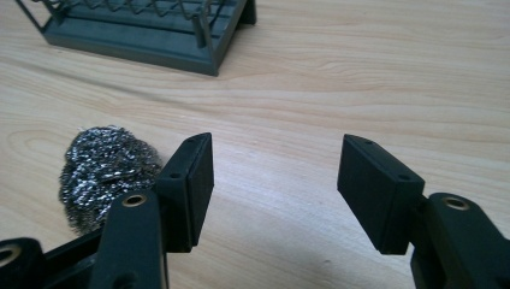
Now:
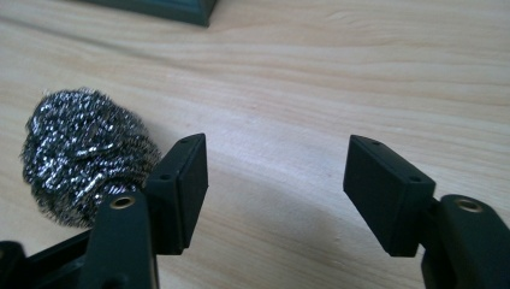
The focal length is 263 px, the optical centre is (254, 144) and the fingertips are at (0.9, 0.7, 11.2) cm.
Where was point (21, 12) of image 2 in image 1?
[62, 65]
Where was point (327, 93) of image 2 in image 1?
[320, 131]
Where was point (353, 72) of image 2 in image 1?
[342, 113]
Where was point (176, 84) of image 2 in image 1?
[188, 124]
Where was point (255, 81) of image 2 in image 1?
[256, 121]
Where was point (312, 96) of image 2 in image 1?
[306, 134]
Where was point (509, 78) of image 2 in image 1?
[481, 118]
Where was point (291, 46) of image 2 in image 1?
[288, 91]
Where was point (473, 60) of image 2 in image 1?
[448, 103]
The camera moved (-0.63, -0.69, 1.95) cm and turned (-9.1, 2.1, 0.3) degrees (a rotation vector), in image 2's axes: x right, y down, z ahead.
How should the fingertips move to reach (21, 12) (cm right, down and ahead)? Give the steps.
In image 1: (62, 65)
Lens distortion: small, but the parallax is too slight for a reliable depth
Estimated depth ~ 22.7 cm
Right of the camera ~ -20.3 cm
Down from the camera ~ -11.5 cm
Offset = (right, down, depth) - fingertips = (-20.3, -11.5, 22.7) - (0.9, 0.7, 11.2) = (-21.2, -12.2, 11.5) cm
Would closing now pinch that exact spot? no
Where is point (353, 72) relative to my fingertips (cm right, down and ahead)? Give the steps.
In image 1: (342, 113)
Lens distortion: small
Without the rotation = (342, 113) rotated by (9.1, -2.1, -0.3) degrees = (334, 70)
Shift in x = 334 - 353 = -19 px
Pixels from centre = 334 - 254 = 80 px
Depth = (focal length * move right - pixels from centre * move ahead) / shift = (263 * (-0.63) - 80 * 1.95) / (-19) = (-165.69 - 156) / (-19) = -321.69 / (-19) = 16.9 cm
Right of the camera = (x - centre x) * depth / focal length = (353 - 254) * 16.9 / 263 = 6.4 cm
Down from the camera = (y - centre y) * depth / focal length = (72 - 144) * 16.9 / 263 = -4.6 cm
Offset = (right, down, depth) - fingertips = (6.4, -4.6, 16.9) - (0.9, 0.7, 11.2) = (5.5, -5.3, 5.7) cm
Would closing now pinch that exact spot? no
